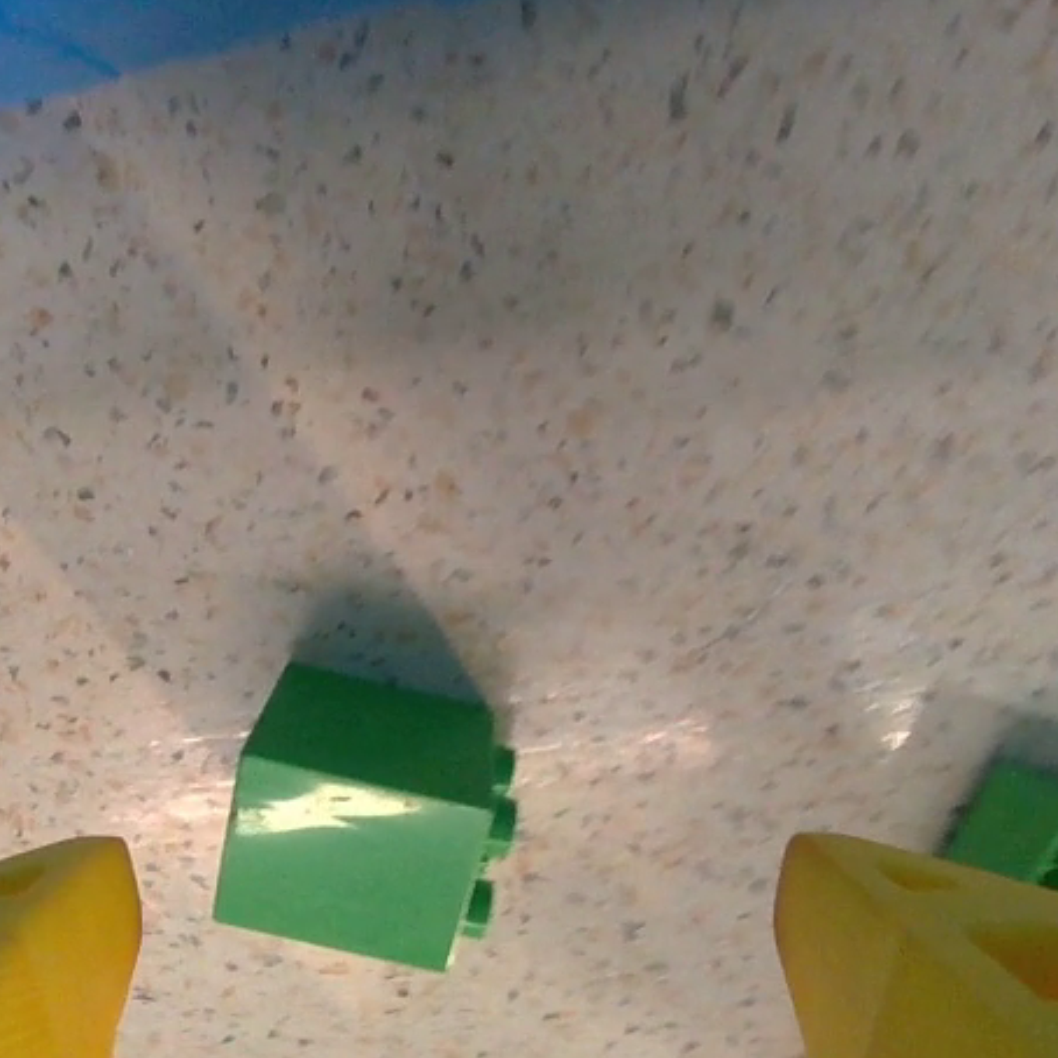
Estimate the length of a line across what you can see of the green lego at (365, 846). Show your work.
Actual size ≈ 4.2 cm
Edge pixels: (342, 950), (400, 690)
Apparent size = sqrt((400 - 342)^2 + (950 - 690)^2) = 266 px
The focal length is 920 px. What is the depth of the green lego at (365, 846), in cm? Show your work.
Distance from the camera = focal length * actual size / apparent size = 920 * 4.2 / 266 = 14.5 cm
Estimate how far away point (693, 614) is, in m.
0.156
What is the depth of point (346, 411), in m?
0.149
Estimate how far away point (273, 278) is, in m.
0.144
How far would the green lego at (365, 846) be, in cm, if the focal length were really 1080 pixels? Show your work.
Distance from the camera = focal length * actual size / apparent size = 1080 * 4.2 / 266 = 17.1 cm
